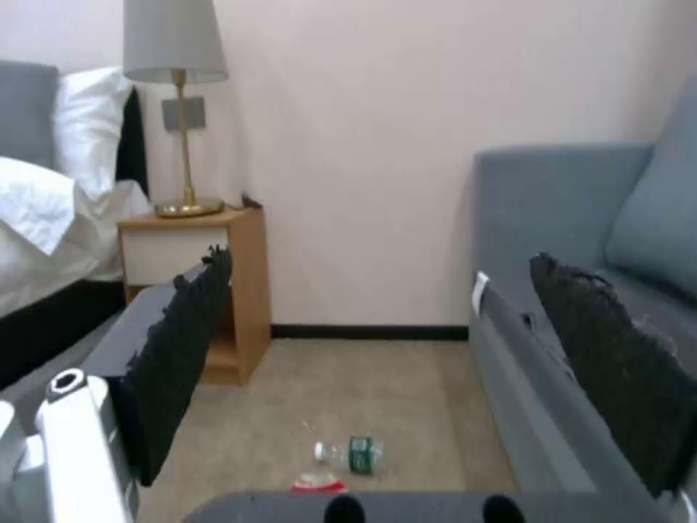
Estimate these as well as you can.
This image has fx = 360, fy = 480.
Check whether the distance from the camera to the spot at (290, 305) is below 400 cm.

Yes

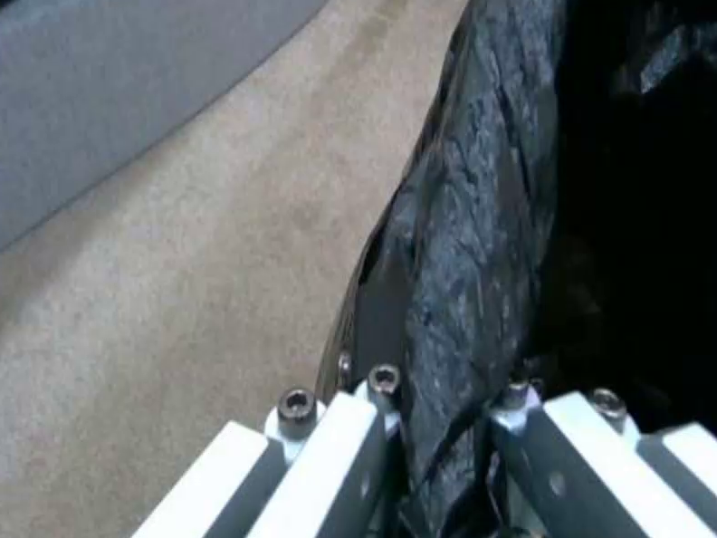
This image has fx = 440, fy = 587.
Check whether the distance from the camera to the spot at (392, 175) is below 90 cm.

Yes

